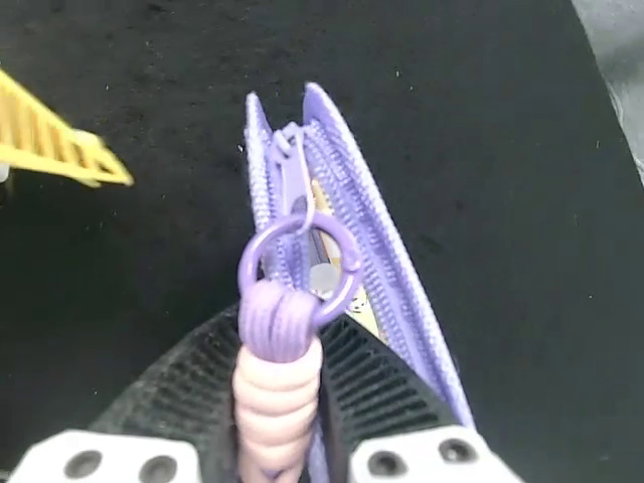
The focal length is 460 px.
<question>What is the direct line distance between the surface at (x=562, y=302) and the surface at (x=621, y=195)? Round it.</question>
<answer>12 cm.</answer>
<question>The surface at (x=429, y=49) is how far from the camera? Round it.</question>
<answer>36 cm.</answer>
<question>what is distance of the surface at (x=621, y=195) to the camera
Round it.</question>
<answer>40 cm.</answer>
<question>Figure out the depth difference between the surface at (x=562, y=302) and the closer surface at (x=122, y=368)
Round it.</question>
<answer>11 cm.</answer>
